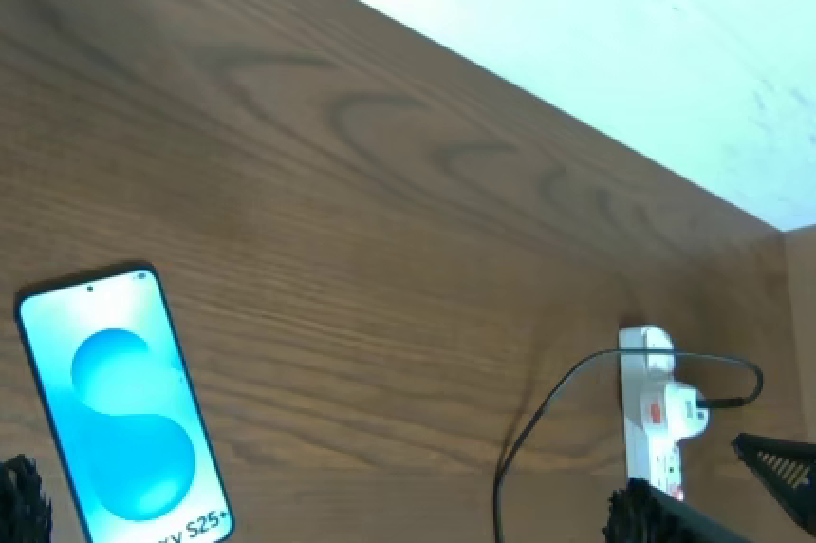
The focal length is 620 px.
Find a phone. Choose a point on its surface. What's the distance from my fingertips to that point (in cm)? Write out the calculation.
Where the fingertips would meet: at (321, 519), depth ≈ 9.5 cm
Phone: at (109, 369), depth ≈ 31.9 cm
Forward = object depth - fingertip depth = 31.9 - 9.5 = 22.4 cm
Right of the fingertips ≈ -11.2 cm
Down from the fingertips ≈ 0.2 cm
Distance = √(forward² + right² + down²) = √(22.4² + (-11.2)² + 0.2²) = 25.0 cm
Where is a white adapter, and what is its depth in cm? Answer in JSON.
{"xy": [667, 416], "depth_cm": 53.6}
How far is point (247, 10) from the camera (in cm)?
41.4
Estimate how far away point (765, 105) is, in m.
0.585
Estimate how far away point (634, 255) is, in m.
0.646
